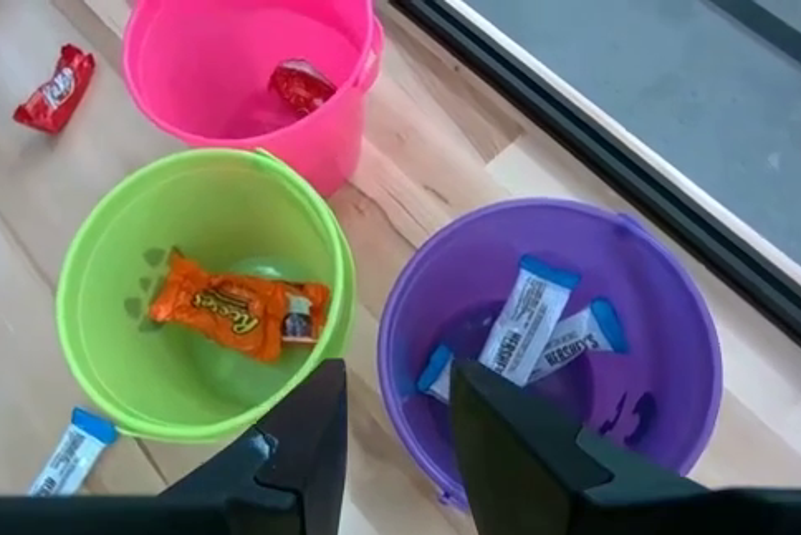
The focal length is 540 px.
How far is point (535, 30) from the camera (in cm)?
141.0
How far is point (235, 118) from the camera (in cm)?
41.4
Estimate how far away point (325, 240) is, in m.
0.28
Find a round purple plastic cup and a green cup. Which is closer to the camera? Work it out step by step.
Round purple plastic cup: pixel (639, 395), depth ≈ 28.2 cm
Green cup: pixel (220, 204), depth ≈ 32.3 cm
Compare the depths: 28.2 < 32.3
Closer: round purple plastic cup
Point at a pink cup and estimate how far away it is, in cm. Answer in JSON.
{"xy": [206, 47], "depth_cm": 36.7}
